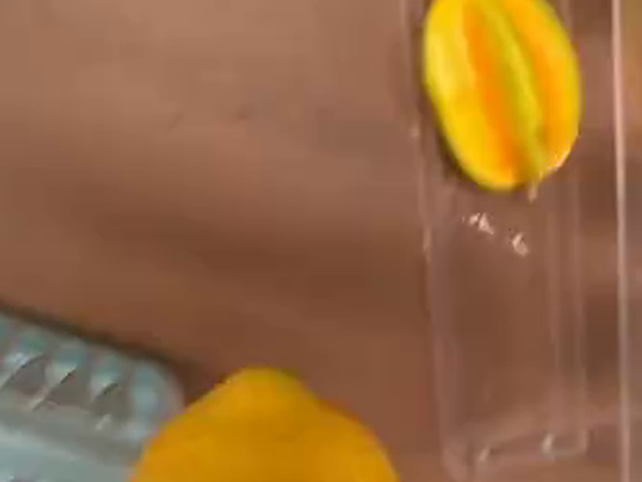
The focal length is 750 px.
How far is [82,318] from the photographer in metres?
0.393

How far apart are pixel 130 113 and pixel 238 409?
0.879 feet

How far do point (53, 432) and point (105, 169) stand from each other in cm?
18.4

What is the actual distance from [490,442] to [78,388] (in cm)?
25.0

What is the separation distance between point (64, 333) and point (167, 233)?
7.7cm

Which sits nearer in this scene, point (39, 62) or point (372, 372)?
point (39, 62)

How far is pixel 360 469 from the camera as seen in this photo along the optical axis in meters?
0.133

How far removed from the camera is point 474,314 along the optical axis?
42.6 centimetres

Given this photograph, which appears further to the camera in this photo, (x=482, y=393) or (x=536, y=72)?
(x=482, y=393)

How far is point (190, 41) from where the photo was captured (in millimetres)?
374

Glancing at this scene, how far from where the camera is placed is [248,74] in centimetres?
38.2

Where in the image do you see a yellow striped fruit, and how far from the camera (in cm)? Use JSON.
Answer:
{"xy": [501, 76], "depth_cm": 34.1}

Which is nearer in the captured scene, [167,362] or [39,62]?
[39,62]

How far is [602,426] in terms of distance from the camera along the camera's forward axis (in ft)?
1.480

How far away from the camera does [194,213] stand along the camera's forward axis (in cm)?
39.1

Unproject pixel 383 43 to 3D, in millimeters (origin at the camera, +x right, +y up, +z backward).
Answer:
(32, 100, -389)

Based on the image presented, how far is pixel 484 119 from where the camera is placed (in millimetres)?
351

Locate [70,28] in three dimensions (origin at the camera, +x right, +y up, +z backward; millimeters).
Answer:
(-121, 102, -364)
